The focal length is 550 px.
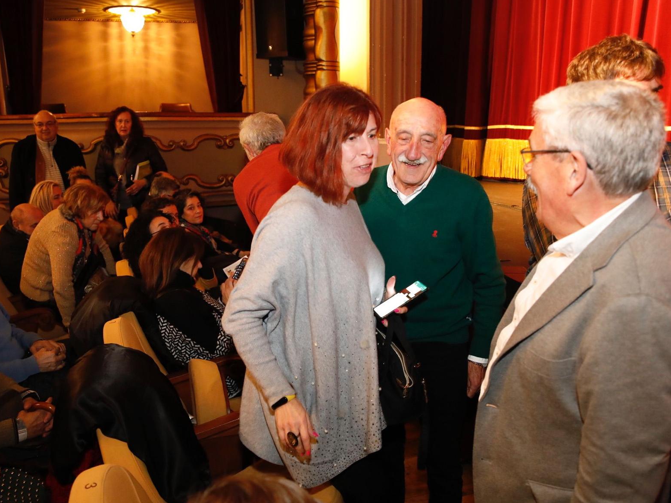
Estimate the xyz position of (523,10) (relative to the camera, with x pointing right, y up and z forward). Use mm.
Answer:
(2094, 2688, 6262)

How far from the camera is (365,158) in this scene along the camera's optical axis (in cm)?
142

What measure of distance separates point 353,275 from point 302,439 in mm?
420

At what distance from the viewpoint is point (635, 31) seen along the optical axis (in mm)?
5145

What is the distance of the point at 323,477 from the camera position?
146 centimetres

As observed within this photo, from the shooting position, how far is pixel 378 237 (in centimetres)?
189

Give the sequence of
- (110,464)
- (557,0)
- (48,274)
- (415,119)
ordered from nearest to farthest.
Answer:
(110,464), (415,119), (48,274), (557,0)

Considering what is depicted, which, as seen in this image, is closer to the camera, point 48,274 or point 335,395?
point 335,395

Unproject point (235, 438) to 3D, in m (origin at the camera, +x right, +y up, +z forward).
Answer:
(-0.36, -0.68, 1.99)

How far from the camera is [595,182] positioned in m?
0.93

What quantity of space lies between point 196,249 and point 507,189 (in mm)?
4654

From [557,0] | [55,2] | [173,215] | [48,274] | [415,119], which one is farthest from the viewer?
[55,2]

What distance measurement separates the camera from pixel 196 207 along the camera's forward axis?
4208 millimetres

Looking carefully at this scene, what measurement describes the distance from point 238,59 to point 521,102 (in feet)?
13.0

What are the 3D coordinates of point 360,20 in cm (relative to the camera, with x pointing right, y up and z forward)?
(24, 229, 552)

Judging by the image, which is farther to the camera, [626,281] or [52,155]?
[52,155]

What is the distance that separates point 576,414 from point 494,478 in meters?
0.27

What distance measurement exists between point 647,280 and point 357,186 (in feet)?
2.63

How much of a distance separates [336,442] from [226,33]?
7340 millimetres

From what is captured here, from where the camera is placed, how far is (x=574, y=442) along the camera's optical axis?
997 millimetres

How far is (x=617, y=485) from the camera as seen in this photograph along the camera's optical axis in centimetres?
90

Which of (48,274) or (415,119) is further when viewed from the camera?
(48,274)

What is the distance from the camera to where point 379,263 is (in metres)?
1.60
